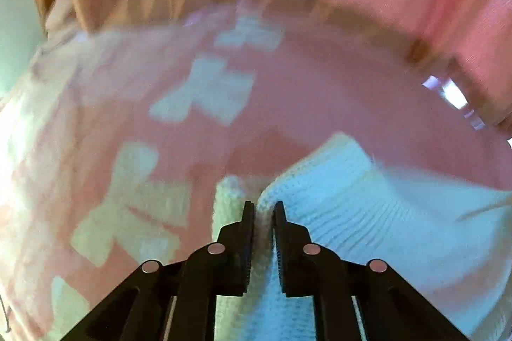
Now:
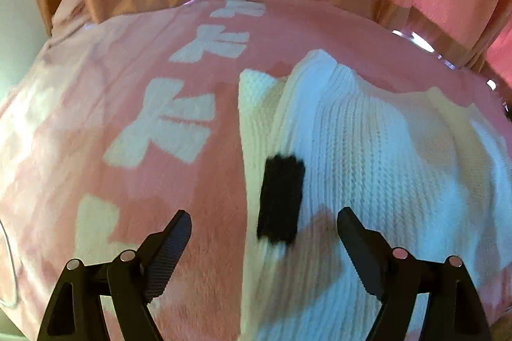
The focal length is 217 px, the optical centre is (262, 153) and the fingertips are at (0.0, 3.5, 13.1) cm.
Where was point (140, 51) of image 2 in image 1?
[120, 90]
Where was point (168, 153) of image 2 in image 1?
[132, 259]
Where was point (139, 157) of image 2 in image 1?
[103, 256]
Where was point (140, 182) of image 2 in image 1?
[106, 284]
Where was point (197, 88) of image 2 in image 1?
[173, 169]
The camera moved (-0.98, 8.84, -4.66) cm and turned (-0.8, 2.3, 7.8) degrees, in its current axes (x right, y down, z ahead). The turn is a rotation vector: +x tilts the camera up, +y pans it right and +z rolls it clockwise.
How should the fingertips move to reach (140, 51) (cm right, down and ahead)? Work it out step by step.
In image 1: (120, 90)
Lens distortion: too large to triangulate
Estimated depth ≈ 23.6 cm
Right of the camera ≈ -16.6 cm
Down from the camera ≈ -13.8 cm
Offset = (right, down, depth) - fingertips = (-16.6, -13.8, 23.6) - (0.0, 3.5, 13.1) = (-16.6, -17.3, 10.5) cm
If I closed now, would that point be between the fingertips? no
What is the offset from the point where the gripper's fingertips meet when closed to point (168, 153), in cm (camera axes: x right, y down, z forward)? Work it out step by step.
In image 1: (132, 259)
Lens distortion: too large to triangulate
Estimated depth ≈ 16.8 cm
Right of the camera ≈ -7.8 cm
Down from the camera ≈ 0.0 cm
Offset = (right, down, depth) - fingertips = (-7.8, 0.0, 16.8) - (0.0, 3.5, 13.1) = (-7.8, -3.5, 3.7) cm
If I closed now, would that point be between the fingertips? no
